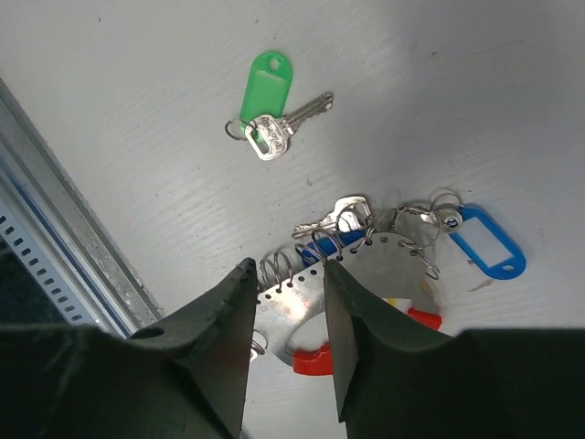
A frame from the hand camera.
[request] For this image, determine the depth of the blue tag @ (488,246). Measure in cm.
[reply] 19.1
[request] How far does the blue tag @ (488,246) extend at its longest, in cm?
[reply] 4.3
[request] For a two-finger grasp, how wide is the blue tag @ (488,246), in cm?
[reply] 2.2
